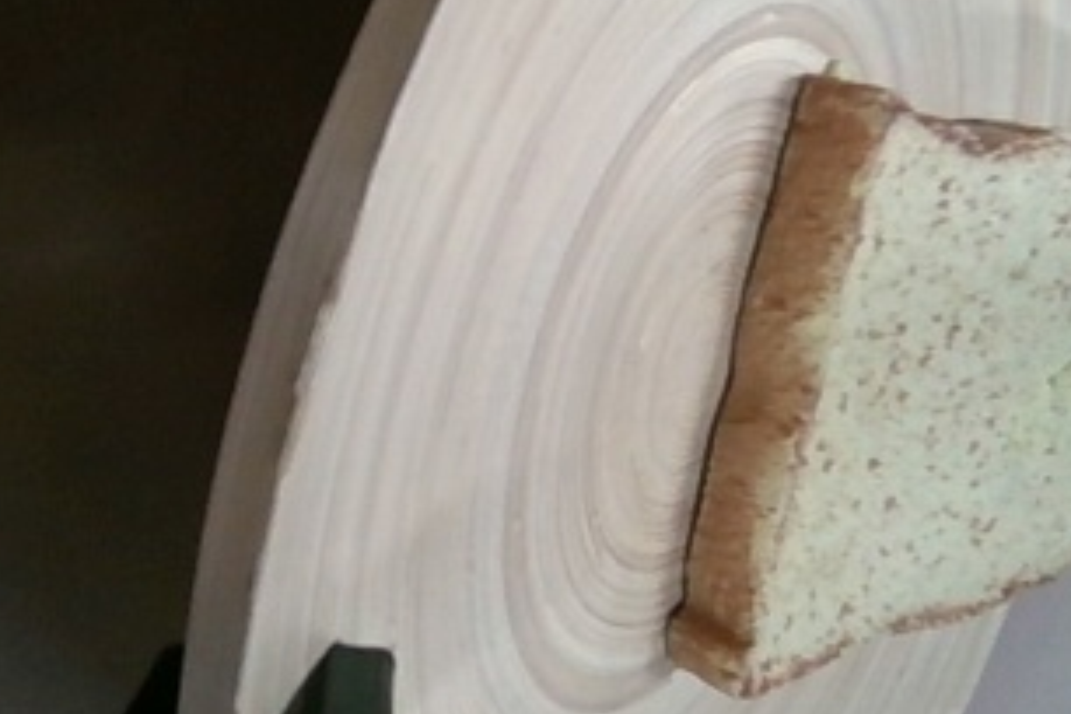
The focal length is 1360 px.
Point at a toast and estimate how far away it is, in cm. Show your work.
Location: (946, 376)
Opposite edges: (871, 641), (1006, 122)
Span in the image = √((1006 - 871)² + (641 - 122)²) = 536 px
Actual span ≈ 10.4 cm
Distance = focal length × actual span / span in the image = 1360 × 10.4 / 536 = 26.4 cm
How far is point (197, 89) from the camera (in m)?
0.169
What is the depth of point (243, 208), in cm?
18.0
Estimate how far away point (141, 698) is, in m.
0.145
